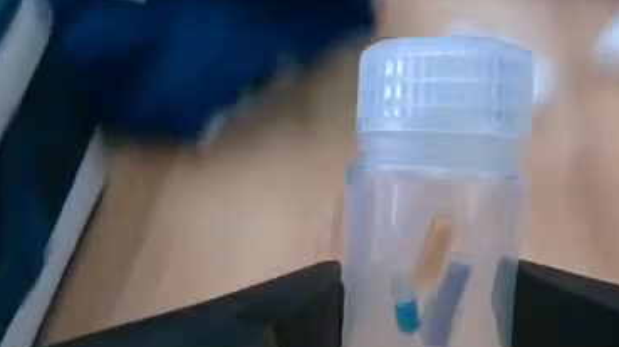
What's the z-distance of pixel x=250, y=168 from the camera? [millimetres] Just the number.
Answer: 339
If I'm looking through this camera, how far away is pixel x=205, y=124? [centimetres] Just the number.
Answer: 34.0
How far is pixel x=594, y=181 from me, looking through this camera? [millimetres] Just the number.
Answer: 268
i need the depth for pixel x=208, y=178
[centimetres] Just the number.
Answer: 34.1
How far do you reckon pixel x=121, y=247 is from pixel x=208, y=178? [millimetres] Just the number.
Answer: 63
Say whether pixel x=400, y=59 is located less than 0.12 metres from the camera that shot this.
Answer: yep
